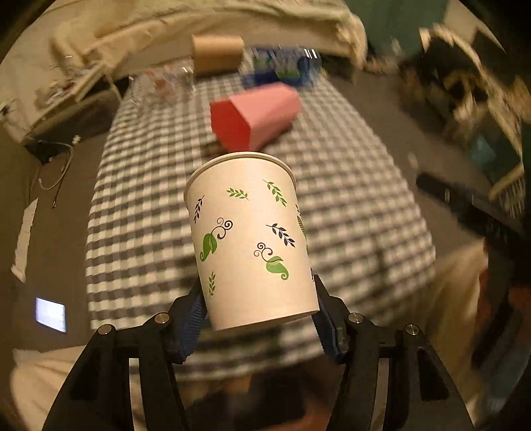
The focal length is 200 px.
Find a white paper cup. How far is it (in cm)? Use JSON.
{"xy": [240, 198], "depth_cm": 9.1}
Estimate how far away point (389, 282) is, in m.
0.164
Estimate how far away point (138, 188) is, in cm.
19.7
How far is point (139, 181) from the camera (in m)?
0.201
